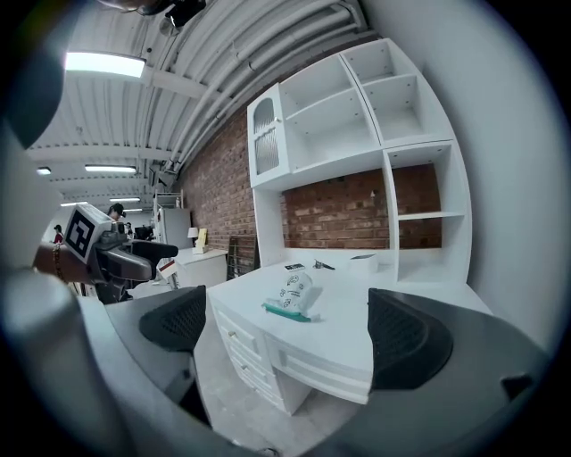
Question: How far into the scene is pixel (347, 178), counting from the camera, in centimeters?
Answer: 76.5 cm

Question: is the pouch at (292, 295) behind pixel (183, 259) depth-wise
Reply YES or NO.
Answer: NO

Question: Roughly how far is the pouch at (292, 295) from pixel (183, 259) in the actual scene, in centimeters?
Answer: 151.9 cm

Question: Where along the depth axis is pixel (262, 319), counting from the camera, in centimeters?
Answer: 35.5 cm

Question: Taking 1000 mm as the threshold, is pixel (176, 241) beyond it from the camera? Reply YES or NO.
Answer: YES

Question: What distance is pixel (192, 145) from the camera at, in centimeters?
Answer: 187.7 cm

